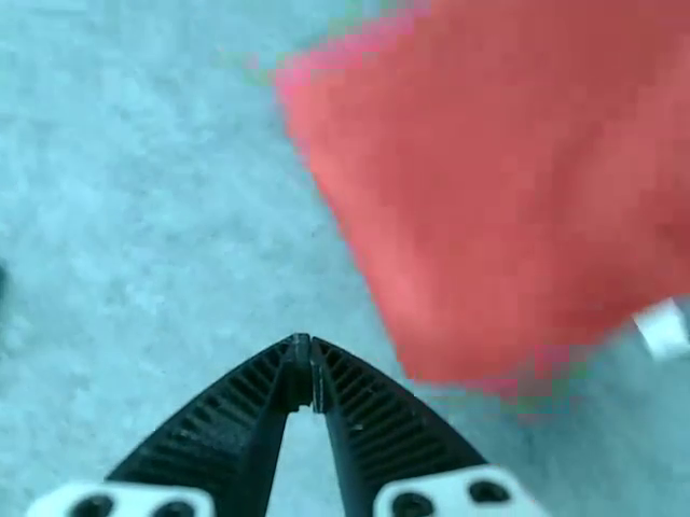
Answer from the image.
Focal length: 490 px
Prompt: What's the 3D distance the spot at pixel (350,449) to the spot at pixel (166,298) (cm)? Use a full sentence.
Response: The direct distance between the spot at pixel (350,449) and the spot at pixel (166,298) works out to 13.6 centimeters.

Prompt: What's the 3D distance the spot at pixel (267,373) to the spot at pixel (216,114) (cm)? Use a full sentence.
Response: The direct distance between the spot at pixel (267,373) and the spot at pixel (216,114) works out to 10.8 centimeters.

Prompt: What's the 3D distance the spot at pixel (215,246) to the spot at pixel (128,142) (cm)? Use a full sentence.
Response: The direct distance between the spot at pixel (215,246) and the spot at pixel (128,142) works out to 4.9 centimeters.

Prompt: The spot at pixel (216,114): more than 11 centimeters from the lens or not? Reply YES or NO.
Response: YES

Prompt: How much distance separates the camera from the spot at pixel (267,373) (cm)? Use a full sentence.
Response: The z-distance from the camera to the spot at pixel (267,373) is 11.0 centimeters.

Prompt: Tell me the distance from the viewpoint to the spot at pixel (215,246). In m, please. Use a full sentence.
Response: The distance from the camera to the spot at pixel (215,246) is 0.194 meters.

